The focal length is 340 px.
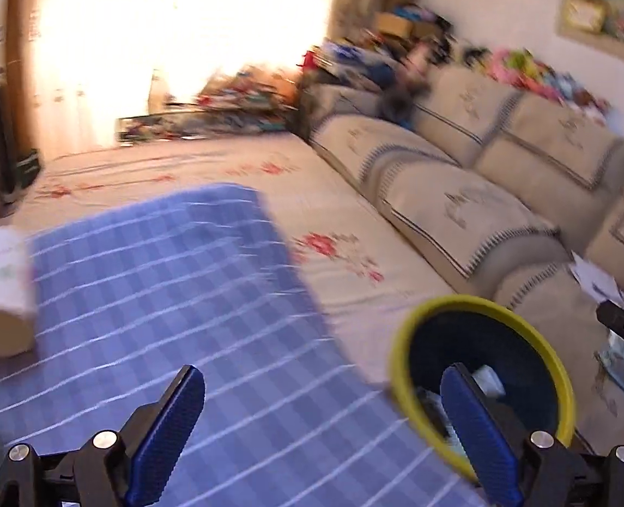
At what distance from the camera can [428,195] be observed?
1.224 meters

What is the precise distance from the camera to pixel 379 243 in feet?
4.376

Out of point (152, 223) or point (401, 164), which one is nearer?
point (152, 223)

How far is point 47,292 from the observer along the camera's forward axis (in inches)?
8.47

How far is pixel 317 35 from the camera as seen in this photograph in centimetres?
233.7

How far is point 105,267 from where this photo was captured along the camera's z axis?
249mm

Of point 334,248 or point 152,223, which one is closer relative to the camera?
point 152,223

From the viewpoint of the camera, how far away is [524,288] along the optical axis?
846 millimetres

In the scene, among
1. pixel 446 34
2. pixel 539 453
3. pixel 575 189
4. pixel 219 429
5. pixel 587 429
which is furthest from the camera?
pixel 446 34

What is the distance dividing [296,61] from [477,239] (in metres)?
2.187

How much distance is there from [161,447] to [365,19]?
306.4 cm

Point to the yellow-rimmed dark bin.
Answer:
[409,355]

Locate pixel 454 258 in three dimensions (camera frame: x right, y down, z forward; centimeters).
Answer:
(48.5, 1.0, 107.6)

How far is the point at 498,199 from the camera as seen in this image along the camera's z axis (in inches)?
45.45

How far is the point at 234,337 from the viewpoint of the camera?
0.229 m

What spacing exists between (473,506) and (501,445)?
146mm

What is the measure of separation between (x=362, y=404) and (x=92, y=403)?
0.178 metres

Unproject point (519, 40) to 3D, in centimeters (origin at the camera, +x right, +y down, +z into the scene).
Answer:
(124.7, -135.1, 145.9)

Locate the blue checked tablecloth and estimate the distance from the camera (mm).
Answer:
(213, 360), 211 mm
